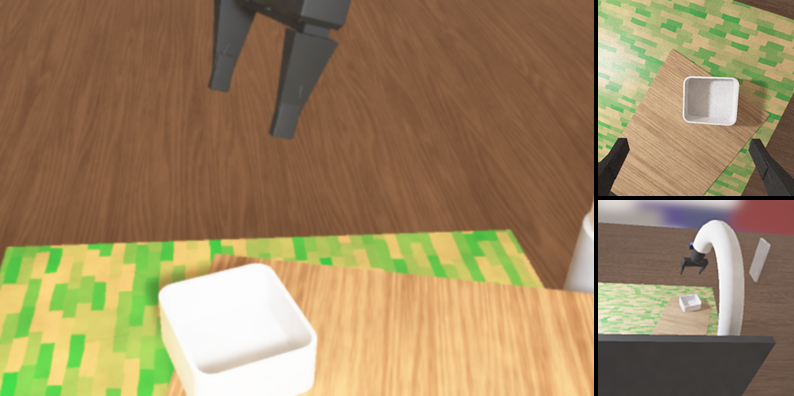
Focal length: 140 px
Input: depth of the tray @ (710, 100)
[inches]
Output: 13.4 inches
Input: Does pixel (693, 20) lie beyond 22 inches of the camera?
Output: No
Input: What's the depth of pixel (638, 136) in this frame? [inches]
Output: 14.9 inches
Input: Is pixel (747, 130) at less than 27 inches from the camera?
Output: Yes
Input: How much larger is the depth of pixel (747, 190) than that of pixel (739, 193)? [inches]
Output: 32.0 inches
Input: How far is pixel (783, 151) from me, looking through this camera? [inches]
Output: 43.5 inches
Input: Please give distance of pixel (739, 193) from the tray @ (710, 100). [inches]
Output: 10.2 inches
